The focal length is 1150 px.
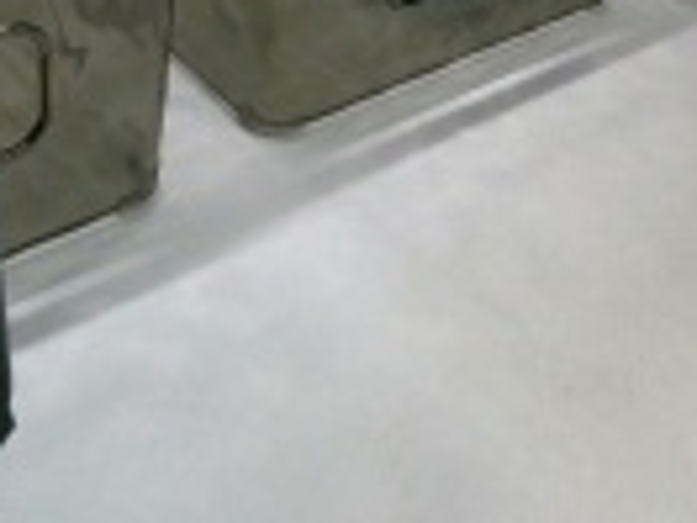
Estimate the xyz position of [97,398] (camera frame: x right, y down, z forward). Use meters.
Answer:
(-0.050, 0.027, 0.233)

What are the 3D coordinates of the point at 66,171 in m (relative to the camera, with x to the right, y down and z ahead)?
(-0.061, -0.020, 0.247)

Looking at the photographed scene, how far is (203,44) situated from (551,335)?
0.388ft

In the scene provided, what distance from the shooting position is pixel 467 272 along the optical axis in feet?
0.907

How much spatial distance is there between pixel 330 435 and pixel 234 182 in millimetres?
78

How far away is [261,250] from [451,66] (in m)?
0.099

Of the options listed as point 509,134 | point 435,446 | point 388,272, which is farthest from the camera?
point 509,134

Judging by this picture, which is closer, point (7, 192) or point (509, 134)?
point (7, 192)

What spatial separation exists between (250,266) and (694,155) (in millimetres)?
137

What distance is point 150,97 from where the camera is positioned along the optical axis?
0.251 meters

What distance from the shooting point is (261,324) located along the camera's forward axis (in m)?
0.254

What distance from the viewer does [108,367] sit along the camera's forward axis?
239 mm

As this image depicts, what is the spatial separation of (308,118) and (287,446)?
0.335 ft

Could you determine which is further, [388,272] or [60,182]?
[388,272]

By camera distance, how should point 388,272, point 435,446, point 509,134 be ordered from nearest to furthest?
point 435,446 < point 388,272 < point 509,134

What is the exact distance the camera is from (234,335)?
0.251 meters

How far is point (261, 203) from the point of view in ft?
0.926

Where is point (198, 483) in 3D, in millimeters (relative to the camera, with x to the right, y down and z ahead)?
(-29, 42, 223)

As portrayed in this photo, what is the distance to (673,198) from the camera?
30.9 cm

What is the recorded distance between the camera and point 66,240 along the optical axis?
262 millimetres

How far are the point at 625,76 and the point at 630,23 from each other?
0.104 feet

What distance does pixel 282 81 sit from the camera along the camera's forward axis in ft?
0.939
